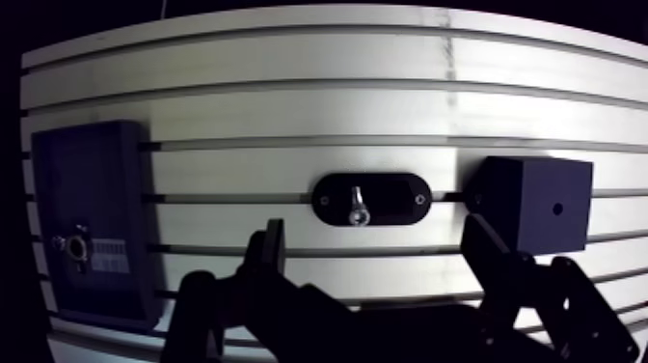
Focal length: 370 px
Would a ruler show the black oval holder at pixel <395, 198> as wider than 7 centimeters?
Options: No | Yes
No
Depth of the round metal fitting at pixel <75, 245> from the viewer?
Options: 34 centimeters | 53 centimeters | 22 centimeters | 14 centimeters
34 centimeters
Length of the black oval holder at pixel <395, 198> (longest side)?
Options: 11 centimeters | 7 centimeters
11 centimeters
Given the pale label at pixel <111, 257> and the bolt at pixel <358, 205>, return the one closer to the camera.
Options: the pale label | the bolt
the bolt
